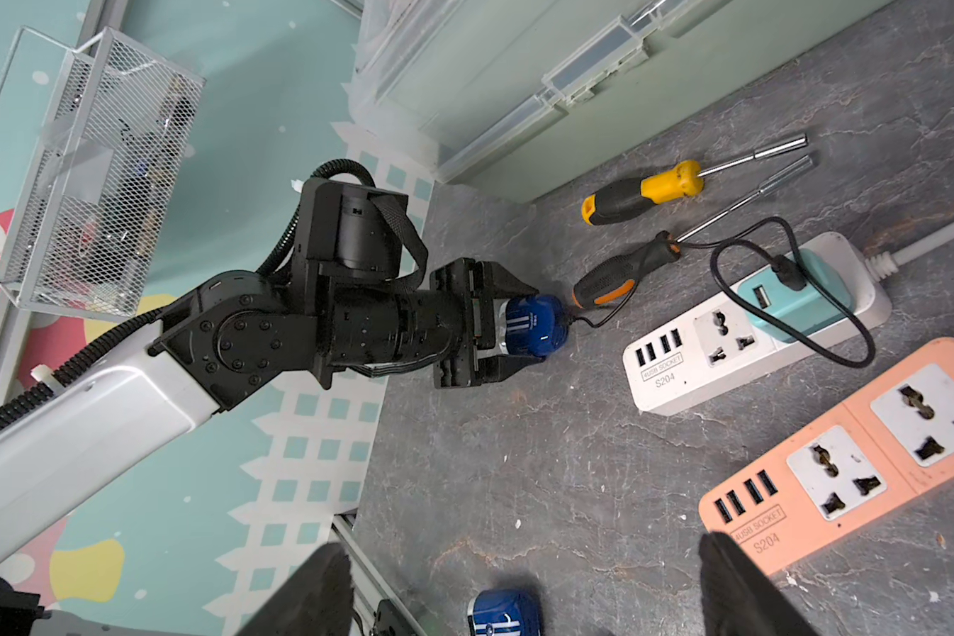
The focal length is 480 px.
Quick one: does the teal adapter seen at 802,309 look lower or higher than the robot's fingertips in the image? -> higher
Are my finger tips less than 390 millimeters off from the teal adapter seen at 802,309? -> yep
